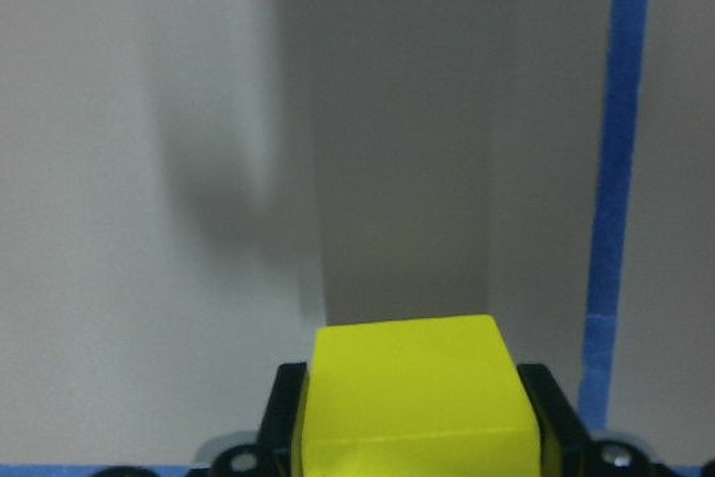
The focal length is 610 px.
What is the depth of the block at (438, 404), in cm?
13.7
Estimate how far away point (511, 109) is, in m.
0.18
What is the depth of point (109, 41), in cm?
17.4
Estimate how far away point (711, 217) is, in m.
0.18
